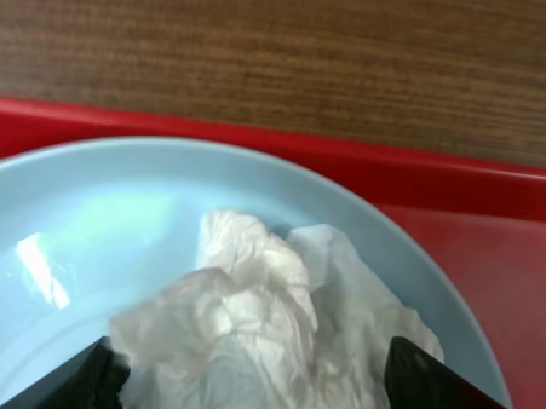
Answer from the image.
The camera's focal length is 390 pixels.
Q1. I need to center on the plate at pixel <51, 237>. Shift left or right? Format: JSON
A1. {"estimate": "left"}

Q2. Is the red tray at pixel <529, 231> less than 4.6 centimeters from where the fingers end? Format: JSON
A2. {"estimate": false}

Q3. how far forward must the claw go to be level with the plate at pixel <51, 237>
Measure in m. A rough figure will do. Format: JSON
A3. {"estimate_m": 0.02}

